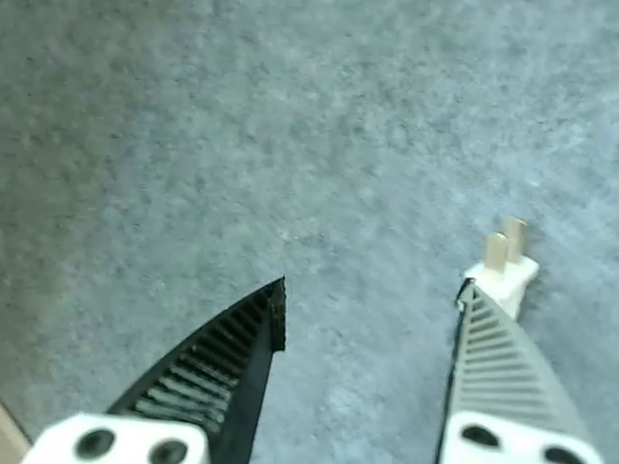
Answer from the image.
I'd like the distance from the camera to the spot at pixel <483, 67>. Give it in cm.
13.8 centimeters

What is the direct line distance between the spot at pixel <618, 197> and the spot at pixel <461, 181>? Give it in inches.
1.7 inches

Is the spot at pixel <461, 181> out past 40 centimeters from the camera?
nope

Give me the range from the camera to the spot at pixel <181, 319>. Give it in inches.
8.5 inches

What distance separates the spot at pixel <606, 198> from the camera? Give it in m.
0.135 meters

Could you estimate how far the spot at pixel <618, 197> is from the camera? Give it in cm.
13.4 centimeters

